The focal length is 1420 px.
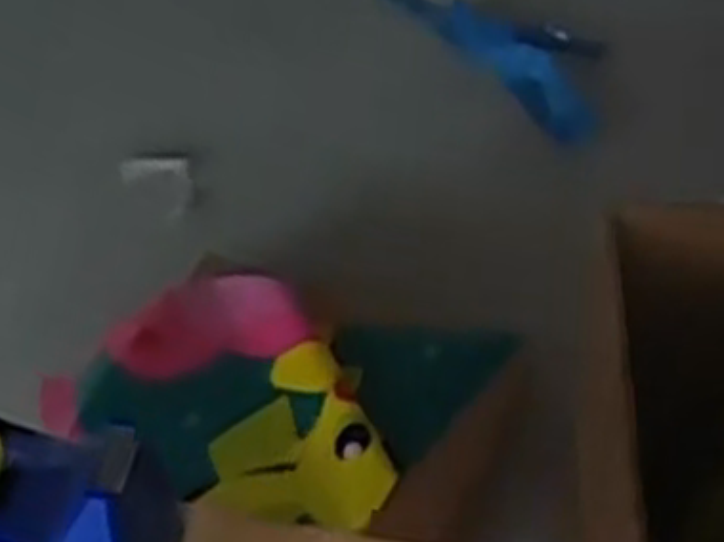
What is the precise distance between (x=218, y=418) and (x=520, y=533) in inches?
13.08

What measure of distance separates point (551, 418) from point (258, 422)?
0.326 metres

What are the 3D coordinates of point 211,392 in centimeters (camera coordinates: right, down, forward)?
(-13.9, 11.1, 134.3)

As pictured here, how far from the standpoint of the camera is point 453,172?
186.2 centimetres

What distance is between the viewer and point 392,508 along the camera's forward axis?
50.60 inches

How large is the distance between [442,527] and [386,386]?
0.192 meters

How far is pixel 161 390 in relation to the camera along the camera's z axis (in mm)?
1331

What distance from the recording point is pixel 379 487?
129.9 centimetres

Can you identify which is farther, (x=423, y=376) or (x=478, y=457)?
(x=423, y=376)

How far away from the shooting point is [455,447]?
1264 mm

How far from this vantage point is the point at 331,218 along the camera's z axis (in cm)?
169.4

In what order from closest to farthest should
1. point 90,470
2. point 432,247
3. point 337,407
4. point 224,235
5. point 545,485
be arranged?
1. point 90,470
2. point 545,485
3. point 337,407
4. point 432,247
5. point 224,235

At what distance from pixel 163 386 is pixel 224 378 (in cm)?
5.9

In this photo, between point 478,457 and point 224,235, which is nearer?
point 478,457

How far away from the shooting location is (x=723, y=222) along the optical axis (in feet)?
3.286

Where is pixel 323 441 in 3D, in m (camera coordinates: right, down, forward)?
(-0.034, 0.157, 1.330)

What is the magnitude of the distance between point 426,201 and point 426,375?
0.535 meters

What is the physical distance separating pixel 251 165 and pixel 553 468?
0.721 meters

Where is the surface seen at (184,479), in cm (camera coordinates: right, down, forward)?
(-15.5, 18.3, 128.6)

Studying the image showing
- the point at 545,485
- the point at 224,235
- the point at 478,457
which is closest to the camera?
the point at 545,485

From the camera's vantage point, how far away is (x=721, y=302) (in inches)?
39.27

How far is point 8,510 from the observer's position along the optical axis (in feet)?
2.039

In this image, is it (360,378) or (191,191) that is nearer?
(360,378)
